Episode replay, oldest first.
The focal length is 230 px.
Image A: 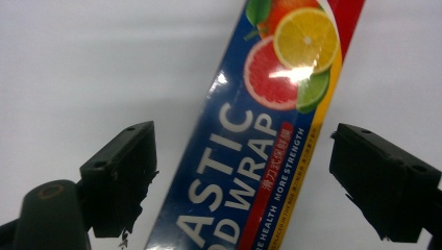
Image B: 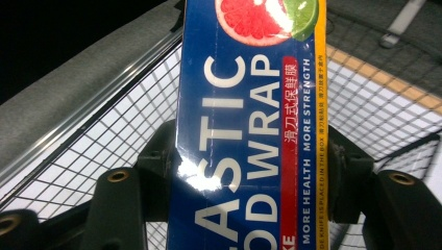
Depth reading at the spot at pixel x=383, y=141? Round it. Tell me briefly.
Close to 29 centimeters.
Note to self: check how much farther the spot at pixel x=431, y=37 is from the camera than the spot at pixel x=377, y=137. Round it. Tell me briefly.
Around 85 centimeters, I think.
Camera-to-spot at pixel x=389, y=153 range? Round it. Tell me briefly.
Around 28 centimeters.
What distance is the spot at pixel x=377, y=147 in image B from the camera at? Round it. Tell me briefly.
Looks like 29 centimeters.
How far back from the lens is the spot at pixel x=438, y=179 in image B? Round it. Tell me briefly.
Somewhere near 27 centimeters.
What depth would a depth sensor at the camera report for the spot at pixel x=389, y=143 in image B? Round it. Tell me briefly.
Around 29 centimeters.
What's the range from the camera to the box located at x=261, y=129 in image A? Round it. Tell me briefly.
About 10 centimeters.
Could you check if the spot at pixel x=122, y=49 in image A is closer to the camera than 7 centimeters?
no
